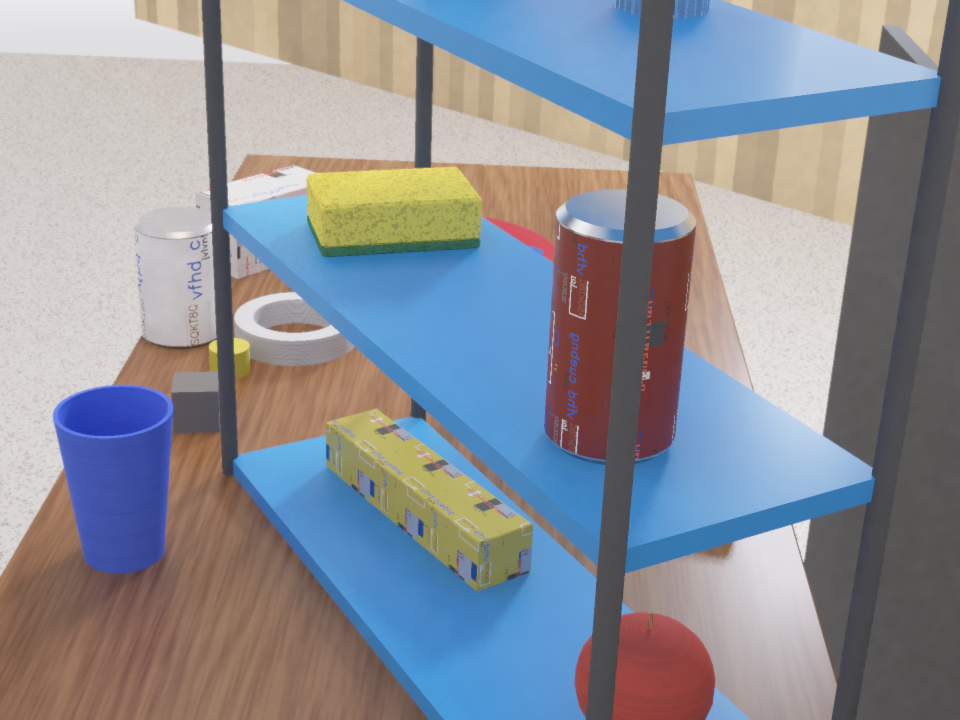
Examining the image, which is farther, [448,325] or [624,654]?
[448,325]

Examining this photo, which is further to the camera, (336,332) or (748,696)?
(336,332)

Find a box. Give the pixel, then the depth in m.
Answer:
(430, 499), 1.020 m

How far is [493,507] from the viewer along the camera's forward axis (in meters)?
1.013

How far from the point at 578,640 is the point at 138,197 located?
357.6cm

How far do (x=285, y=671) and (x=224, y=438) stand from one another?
252 millimetres

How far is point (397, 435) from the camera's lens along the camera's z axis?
110.1 centimetres

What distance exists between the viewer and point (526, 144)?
489.4 cm

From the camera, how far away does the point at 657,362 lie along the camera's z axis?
0.718m

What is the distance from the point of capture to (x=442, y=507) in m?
1.011

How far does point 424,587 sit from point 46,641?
0.240 m

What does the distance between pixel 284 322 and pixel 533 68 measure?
2.554 ft

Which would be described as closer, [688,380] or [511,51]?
[511,51]

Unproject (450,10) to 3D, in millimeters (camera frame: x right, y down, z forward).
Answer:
(-14, -171, 741)

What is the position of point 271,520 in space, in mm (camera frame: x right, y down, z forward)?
(-149, 115, 1083)

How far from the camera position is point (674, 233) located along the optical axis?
694 millimetres

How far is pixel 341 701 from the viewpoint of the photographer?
35.57 inches

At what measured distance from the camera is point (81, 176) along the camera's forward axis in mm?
4459
